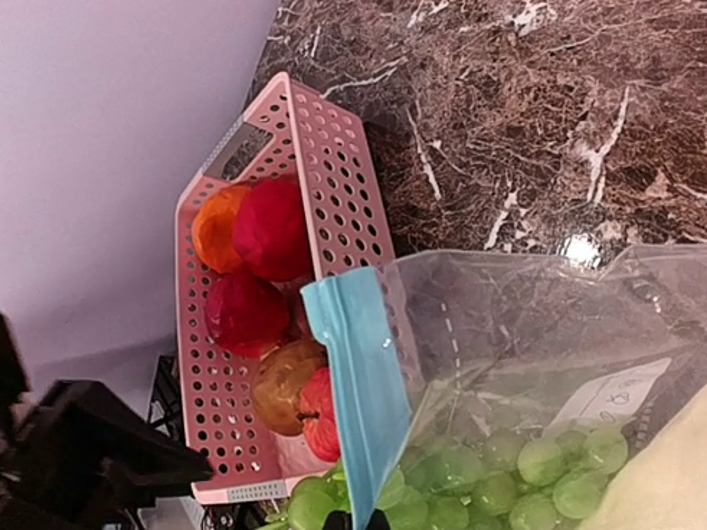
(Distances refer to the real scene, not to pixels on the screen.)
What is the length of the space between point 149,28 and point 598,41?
52.7cm

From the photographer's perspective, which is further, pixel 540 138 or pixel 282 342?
pixel 282 342

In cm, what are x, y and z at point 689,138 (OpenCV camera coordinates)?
(16.9, -6.5, 20.4)

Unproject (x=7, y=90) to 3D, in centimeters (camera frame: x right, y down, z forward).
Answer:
(-41.1, -21.2, 46.5)

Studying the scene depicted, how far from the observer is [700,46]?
20.0 cm

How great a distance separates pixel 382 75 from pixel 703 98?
261mm

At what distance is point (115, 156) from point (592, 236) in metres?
0.554

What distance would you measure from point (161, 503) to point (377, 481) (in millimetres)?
674

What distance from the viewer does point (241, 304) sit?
0.389 m

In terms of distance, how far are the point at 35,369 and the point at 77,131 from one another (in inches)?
12.91

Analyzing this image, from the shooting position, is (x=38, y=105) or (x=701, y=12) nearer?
(x=701, y=12)

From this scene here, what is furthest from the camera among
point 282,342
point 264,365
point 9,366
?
point 282,342

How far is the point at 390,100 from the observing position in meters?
0.383

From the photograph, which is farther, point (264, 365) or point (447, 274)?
point (264, 365)

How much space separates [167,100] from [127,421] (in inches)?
19.19

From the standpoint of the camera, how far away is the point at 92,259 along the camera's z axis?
588 mm

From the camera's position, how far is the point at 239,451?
0.409 metres

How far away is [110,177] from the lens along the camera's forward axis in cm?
57.2

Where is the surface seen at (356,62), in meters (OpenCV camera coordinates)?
(0.003, -0.186, 0.428)

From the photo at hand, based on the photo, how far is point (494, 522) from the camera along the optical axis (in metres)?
0.167

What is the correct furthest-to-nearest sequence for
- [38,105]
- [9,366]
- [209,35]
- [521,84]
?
[209,35] → [38,105] → [521,84] → [9,366]

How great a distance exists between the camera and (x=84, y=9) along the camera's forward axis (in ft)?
1.604

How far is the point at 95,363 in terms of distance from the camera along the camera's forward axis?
0.630 metres
